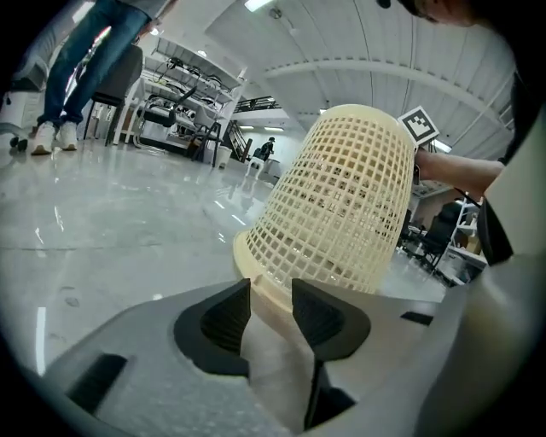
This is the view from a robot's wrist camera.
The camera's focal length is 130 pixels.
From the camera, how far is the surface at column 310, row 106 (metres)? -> about 3.345 m
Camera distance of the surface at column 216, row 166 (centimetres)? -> about 225.8 cm
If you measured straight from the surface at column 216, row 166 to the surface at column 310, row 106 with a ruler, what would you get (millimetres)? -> about 3666 mm
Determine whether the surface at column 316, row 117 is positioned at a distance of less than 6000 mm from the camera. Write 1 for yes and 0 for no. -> 1
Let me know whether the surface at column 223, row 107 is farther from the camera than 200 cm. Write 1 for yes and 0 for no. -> 1
